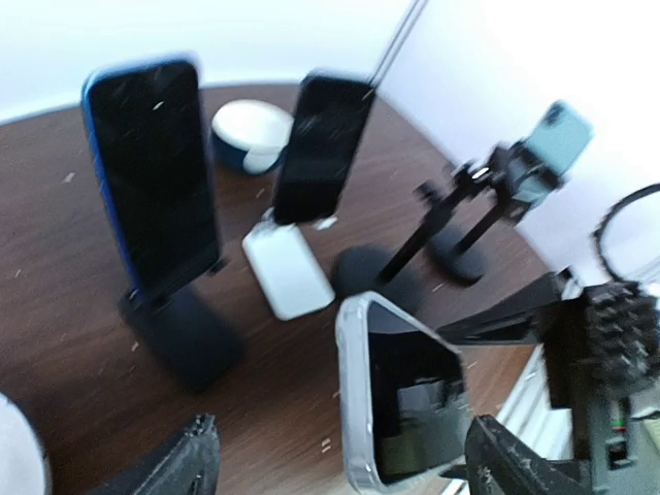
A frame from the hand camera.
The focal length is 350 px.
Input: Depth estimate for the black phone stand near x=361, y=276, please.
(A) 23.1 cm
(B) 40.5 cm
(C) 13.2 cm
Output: B
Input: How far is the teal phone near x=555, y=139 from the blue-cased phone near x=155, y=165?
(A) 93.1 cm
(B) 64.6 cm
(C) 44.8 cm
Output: C
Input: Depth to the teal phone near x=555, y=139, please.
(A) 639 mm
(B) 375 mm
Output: B
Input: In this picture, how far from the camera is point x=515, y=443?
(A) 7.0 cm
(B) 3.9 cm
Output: A
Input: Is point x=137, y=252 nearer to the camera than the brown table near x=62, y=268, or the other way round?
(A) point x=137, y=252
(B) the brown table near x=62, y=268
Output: A
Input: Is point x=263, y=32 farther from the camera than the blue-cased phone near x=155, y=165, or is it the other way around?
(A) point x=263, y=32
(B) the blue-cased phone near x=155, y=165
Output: A
